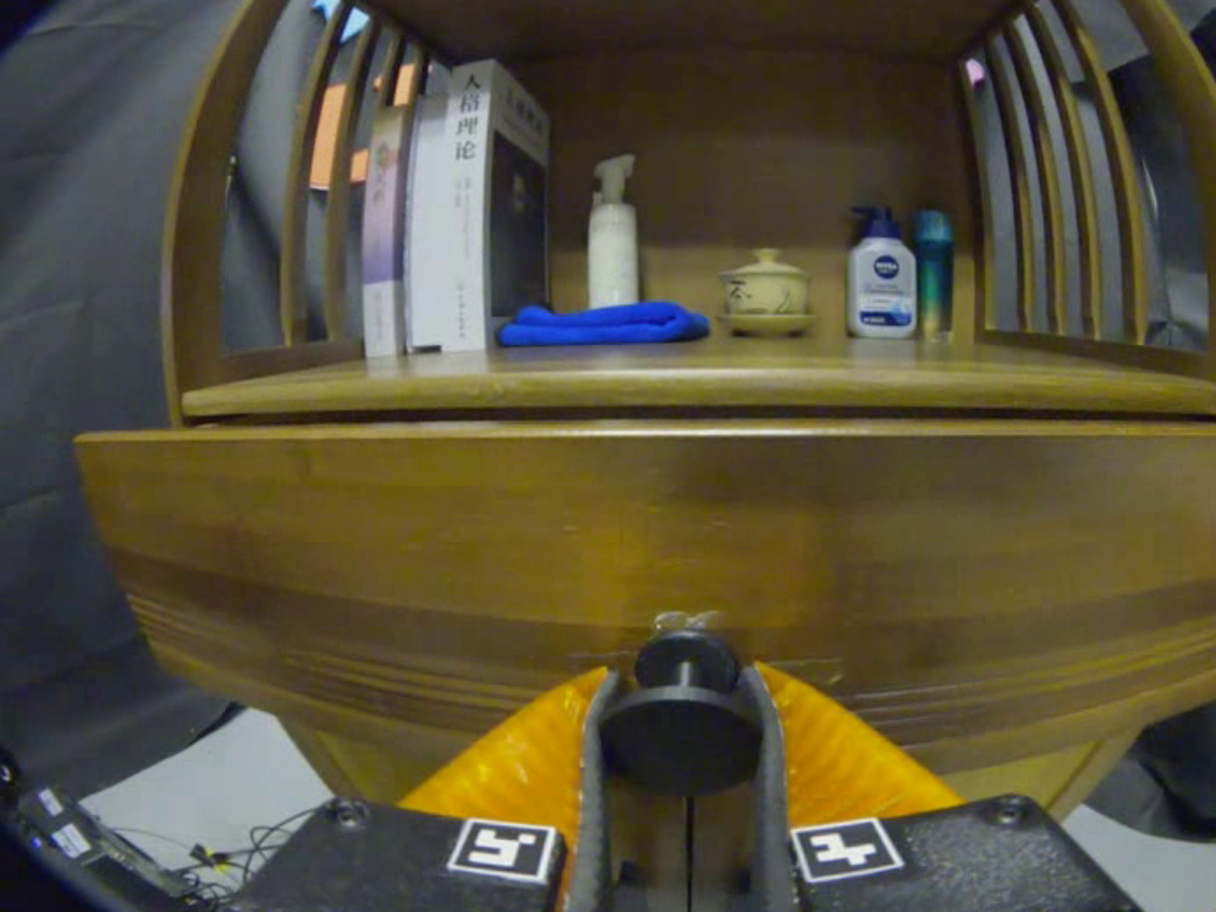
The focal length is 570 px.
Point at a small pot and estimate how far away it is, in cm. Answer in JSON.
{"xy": [766, 287], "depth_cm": 43.3}
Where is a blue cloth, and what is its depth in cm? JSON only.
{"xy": [641, 323], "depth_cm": 38.5}
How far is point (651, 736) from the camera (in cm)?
10.1
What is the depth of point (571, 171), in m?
0.48
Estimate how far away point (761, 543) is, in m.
0.14
